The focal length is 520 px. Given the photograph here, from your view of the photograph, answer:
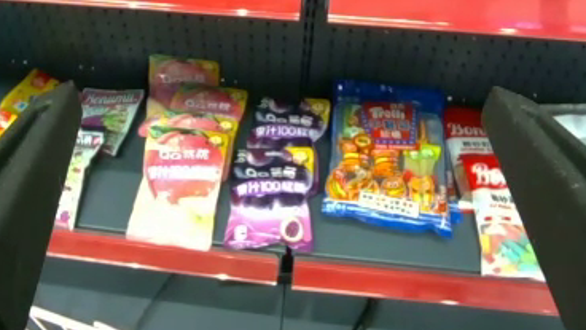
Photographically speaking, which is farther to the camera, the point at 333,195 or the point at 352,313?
the point at 352,313

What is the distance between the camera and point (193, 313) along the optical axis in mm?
958

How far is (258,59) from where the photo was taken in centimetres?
77.5

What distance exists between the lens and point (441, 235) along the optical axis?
0.674 m

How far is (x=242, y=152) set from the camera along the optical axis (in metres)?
0.729

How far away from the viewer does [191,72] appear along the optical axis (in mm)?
776

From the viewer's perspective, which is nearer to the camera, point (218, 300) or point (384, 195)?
point (384, 195)

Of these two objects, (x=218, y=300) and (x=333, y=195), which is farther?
(x=218, y=300)

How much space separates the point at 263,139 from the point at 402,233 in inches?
8.91

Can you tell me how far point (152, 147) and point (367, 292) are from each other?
33.7 cm

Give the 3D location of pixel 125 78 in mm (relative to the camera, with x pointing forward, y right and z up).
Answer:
(821, -276, 141)

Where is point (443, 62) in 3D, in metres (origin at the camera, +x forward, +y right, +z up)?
(0.768, 0.219, 0.150)

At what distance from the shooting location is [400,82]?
0.798 metres

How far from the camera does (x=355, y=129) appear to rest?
28.72 inches

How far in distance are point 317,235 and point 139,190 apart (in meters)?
0.241

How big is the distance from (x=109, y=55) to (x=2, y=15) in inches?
6.53

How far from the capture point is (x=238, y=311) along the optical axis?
0.971 metres

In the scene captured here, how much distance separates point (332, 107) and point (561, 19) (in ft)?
1.452

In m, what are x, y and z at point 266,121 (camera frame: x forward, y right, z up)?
(0.757, -0.039, 0.063)

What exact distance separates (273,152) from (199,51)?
195 mm

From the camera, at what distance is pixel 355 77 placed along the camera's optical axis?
0.796 meters
